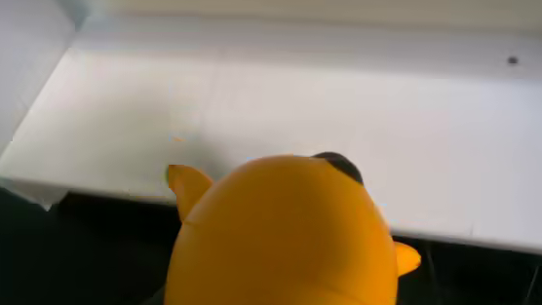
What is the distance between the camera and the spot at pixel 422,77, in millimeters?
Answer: The camera is separated from the spot at pixel 422,77 by 267 millimeters.
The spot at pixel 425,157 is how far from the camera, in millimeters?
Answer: Looking through the camera, the spot at pixel 425,157 is about 230 millimeters away.
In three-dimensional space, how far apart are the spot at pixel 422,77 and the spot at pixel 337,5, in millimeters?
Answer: The estimated distance from the spot at pixel 337,5 to the spot at pixel 422,77 is 98 millimeters.
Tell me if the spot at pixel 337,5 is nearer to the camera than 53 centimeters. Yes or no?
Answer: yes
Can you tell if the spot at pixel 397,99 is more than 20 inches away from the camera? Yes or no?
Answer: no
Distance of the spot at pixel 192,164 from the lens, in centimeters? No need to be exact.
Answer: Measured from the camera, the spot at pixel 192,164 is 23 centimeters away.
